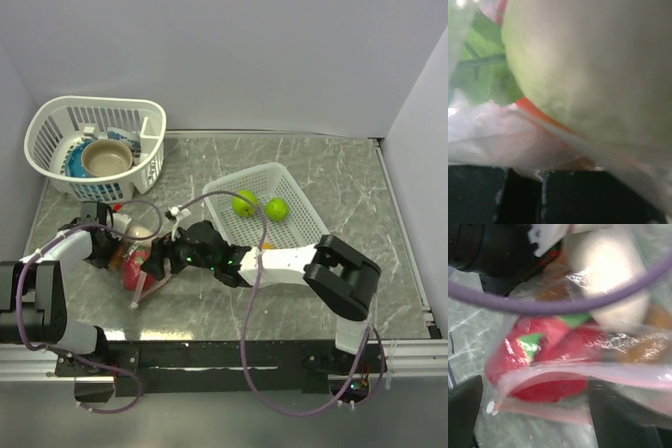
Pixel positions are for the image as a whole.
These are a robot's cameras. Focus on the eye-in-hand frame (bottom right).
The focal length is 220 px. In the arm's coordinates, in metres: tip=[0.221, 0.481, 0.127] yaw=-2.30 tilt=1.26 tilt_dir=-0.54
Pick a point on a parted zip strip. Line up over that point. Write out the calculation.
Parted zip strip: pixel (598, 372)
Going straight down, the gripper lands at: (578, 395)
Offset right in the picture ~ 0.035 m
Offset up in the picture ~ 0.009 m
Picture right, in the arm's axes = (cos(yaw), sin(yaw)) = (cos(-2.30), sin(-2.30)) = (-0.666, -0.746)
Picture up, in the arm's axes = (-sin(yaw), cos(yaw)) = (0.746, -0.666)
Move = offset right * picture right + offset up * picture up = 0.035 * (-0.666, -0.746) + 0.009 * (0.746, -0.666) = (-0.017, -0.032) m
Target = tip + move = (0.221, 0.481) + (-0.017, -0.032) = (0.204, 0.449) m
Length of the move = sqrt((-0.017)**2 + (-0.032)**2) = 0.036 m
Lined up before the move (within 0.02 m)? 0.036 >= 0.02, so no
